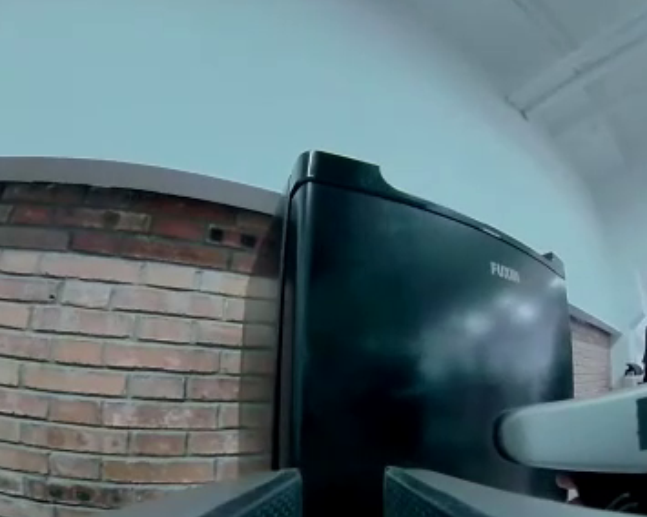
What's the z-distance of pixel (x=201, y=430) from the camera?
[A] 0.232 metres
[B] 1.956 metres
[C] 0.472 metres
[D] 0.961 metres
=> [C] 0.472 metres
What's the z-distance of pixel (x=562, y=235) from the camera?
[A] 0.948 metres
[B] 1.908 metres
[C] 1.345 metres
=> [C] 1.345 metres
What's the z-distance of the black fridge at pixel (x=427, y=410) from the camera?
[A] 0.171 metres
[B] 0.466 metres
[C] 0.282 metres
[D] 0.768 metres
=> [A] 0.171 metres
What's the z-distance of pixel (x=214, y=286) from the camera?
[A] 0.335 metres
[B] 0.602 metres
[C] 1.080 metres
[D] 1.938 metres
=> [B] 0.602 metres
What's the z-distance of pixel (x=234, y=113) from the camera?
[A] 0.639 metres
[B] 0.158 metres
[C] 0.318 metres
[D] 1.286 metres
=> [A] 0.639 metres
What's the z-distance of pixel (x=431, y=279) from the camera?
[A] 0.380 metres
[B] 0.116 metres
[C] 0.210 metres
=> [C] 0.210 metres
